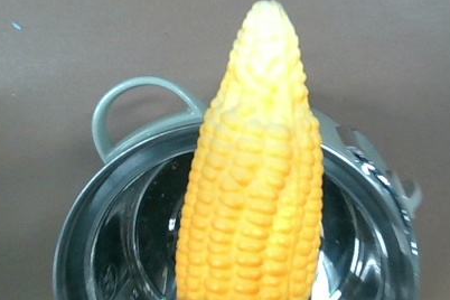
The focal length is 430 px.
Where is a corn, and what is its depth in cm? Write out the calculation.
Pixel: (249, 241)
Endpoints: (182, 209), (320, 223)
Size in pixels = √((320 − 182)² + (223 − 209)²) = 139 px
True size ≈ 4.5 cm
Depth = focal length × true size ÷ size in pixels = 430 × 4.5 ÷ 139 = 13.9 cm
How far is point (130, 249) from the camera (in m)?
0.341
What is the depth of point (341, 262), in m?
0.349
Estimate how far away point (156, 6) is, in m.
0.364
